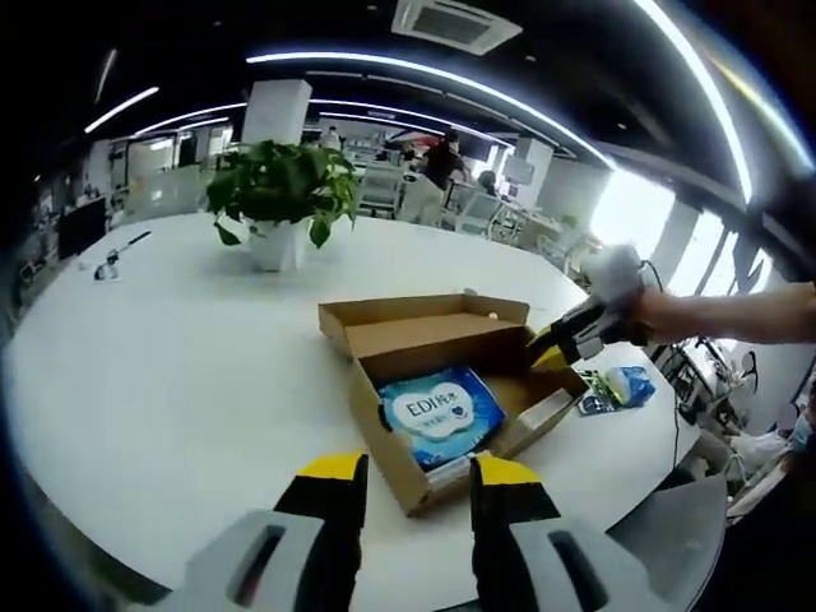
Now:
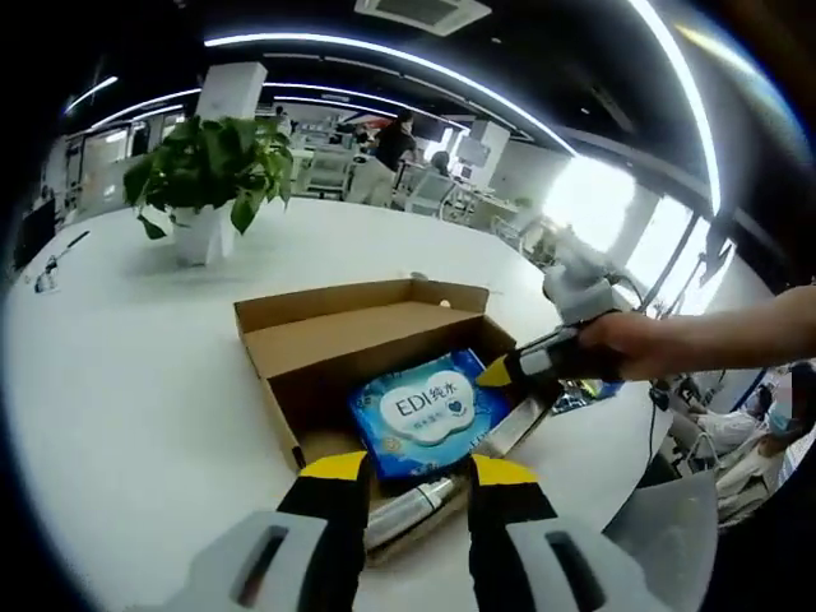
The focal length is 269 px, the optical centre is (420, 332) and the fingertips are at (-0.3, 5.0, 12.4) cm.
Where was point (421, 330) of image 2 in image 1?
[473, 334]
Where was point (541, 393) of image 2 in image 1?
[569, 390]
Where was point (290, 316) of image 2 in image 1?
[364, 319]
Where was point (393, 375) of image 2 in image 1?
[449, 371]
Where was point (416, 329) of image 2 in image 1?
[469, 333]
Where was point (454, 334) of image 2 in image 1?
[499, 341]
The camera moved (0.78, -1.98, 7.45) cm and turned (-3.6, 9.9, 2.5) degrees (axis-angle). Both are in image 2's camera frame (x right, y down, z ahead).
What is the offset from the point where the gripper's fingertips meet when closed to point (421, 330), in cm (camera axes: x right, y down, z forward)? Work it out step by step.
Match in image 1: (473, 334)
Lens distortion: small
Corrected for the turn = (473, 334) rotated by (3.6, -9.9, -2.5) degrees = (426, 316)
Parallax in y = 316 - 330 = -14 px
Pixels from centre = 316 - 332 = -16 px
Depth = (focal length × move down - pixels from centre × move ahead) / parallax = (269 × (-1.98) - (-16) × 7.45) / (-14) = (-532.62 - (-119.2)) / (-14) = -413.42 / (-14) = 29.5 cm
Right of the camera = (x - centre x) × depth / focal length = (421 - 420) × 29.5 / 269 = 0.1 cm
Down from the camera = (y - centre y) × depth / focal length = (330 - 332) × 29.5 / 269 = -0.2 cm
Offset = (right, down, depth) - fingertips = (0.1, -0.2, 29.5) - (-0.3, 5.0, 12.4) = (0.4, -5.2, 17.1) cm
Would the fingertips close on that exact spot? no
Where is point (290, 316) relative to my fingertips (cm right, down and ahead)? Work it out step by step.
Match in image 1: (364, 319)
Lens distortion: too large to triangulate
Estimated depth ≈ 32.2 cm
Right of the camera ≈ -17.0 cm
Down from the camera ≈ -2.0 cm
Offset = (right, down, depth) - fingertips = (-17.0, -2.0, 32.2) - (-0.3, 5.0, 12.4) = (-16.7, -7.0, 19.8) cm
Would the fingertips close on that exact spot? no
